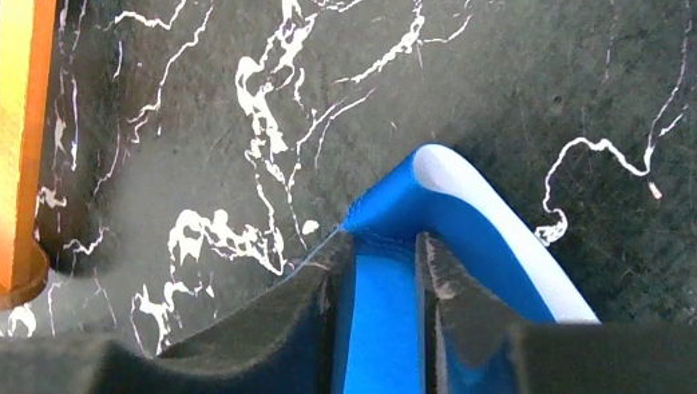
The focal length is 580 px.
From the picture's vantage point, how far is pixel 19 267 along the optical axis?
0.284 m

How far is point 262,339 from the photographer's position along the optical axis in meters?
0.084

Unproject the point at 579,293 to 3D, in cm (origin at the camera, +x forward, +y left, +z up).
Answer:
(13.0, -5.4, -2.2)

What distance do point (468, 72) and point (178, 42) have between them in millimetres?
111

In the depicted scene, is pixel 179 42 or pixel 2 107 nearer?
pixel 179 42

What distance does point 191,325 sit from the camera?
24.2 centimetres

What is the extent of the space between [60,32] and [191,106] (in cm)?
8.6

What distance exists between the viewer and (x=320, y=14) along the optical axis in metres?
0.158

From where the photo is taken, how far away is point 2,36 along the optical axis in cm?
22.5

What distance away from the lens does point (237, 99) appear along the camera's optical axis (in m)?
0.189

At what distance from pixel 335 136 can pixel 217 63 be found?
52 mm

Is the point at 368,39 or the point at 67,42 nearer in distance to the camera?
the point at 368,39

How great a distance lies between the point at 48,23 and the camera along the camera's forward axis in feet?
0.710

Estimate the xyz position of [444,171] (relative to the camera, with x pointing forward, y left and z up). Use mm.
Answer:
(139, -24, 6)

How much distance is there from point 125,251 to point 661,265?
217mm

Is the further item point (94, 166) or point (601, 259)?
point (94, 166)

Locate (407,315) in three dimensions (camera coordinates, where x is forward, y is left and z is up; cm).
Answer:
(16.2, -1.7, -3.3)

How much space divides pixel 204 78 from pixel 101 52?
6.2 cm

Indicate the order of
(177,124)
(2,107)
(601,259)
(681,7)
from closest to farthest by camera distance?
(681,7) < (601,259) < (177,124) < (2,107)

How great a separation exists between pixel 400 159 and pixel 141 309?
0.163 meters

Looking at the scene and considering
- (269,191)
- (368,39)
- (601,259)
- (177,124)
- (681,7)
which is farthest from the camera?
(177,124)

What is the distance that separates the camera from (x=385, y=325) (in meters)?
0.169

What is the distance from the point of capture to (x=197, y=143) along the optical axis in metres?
0.209
